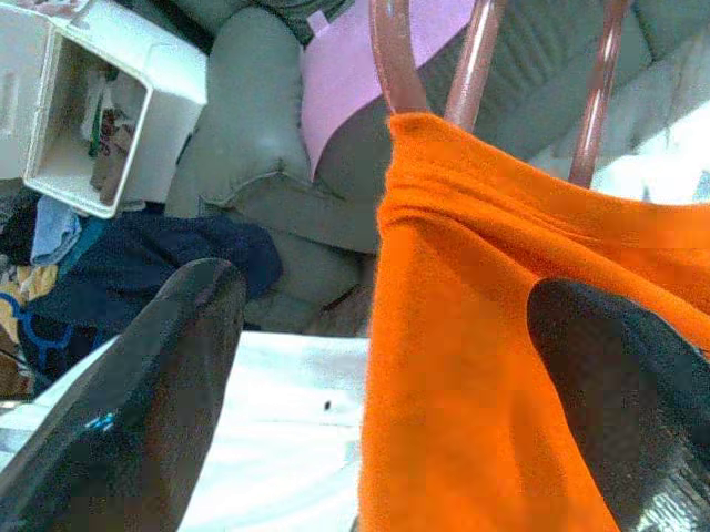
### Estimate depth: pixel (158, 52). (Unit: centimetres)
105.0

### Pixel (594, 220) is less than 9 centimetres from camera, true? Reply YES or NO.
NO

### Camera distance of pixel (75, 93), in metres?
1.085

